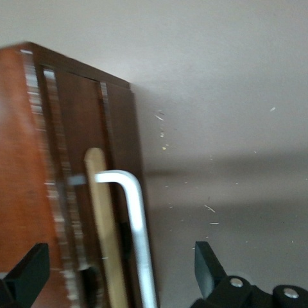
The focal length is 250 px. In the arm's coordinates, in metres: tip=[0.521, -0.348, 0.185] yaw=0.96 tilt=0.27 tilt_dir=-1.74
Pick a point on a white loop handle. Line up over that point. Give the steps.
White loop handle: pixel (139, 231)
Going straight down, the gripper lands at: (136, 225)
Gap right in the picture ≈ 0.003 m
Gap up in the picture ≈ -0.005 m
Picture right, in the arm's axes = (cos(yaw), sin(yaw)) = (cos(0.96), sin(0.96)) = (0.574, 0.819)
Picture up, in the arm's axes = (-sin(yaw), cos(yaw)) = (-0.819, 0.574)
Move = gap right × picture right + gap up × picture up = 0.003 × (0.574, 0.819) + (-0.005) × (-0.819, 0.574) = (0.006, 0.000) m
Goal = tip + move = (0.521, -0.348) + (0.006, 0.000) = (0.527, -0.348) m
Distance to move = √(0.006² + 0.000²) = 0.006 m
Lined up before moving (within 0.02 m)? 0.006 < 0.02, so yes
